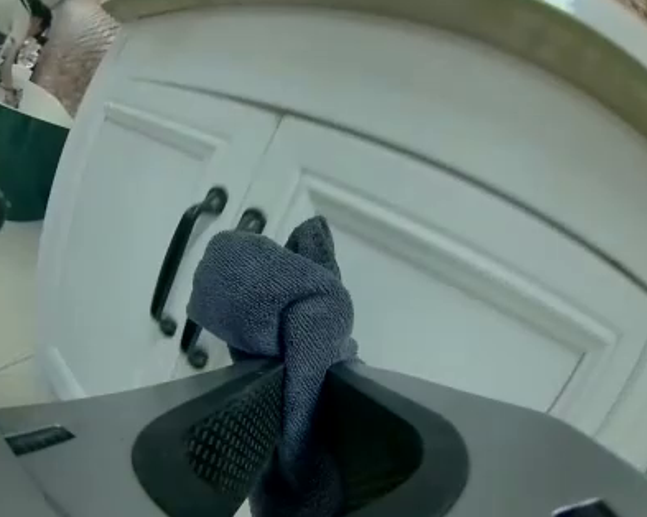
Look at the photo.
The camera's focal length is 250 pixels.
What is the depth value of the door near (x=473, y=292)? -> 13.1cm
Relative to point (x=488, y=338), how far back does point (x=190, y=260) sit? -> 5.0cm
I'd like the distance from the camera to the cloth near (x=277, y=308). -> 10.2cm
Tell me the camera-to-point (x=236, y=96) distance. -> 16.3cm
